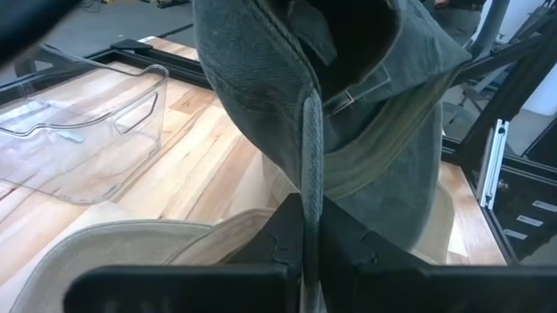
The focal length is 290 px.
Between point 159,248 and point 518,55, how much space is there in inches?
20.85

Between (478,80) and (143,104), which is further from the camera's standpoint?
(478,80)

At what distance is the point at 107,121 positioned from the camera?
0.910 feet

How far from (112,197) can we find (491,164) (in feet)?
1.828

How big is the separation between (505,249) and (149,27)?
12.405 ft

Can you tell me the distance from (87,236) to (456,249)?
16.05 inches

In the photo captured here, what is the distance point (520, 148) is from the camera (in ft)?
8.025

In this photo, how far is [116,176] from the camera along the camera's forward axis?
0.348 m

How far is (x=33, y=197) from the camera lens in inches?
11.93

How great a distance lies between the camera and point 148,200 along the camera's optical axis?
33.1cm

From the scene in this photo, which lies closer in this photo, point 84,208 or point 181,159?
point 84,208

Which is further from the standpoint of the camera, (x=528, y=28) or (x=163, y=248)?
(x=528, y=28)

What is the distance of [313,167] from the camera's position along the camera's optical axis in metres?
0.084

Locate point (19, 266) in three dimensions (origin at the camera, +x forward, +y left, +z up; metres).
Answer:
(0.248, 0.223, -0.094)

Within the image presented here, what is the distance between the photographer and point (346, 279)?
0.215 feet

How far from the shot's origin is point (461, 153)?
53.0 centimetres

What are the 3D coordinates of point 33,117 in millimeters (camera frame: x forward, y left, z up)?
(405, 344, 54)
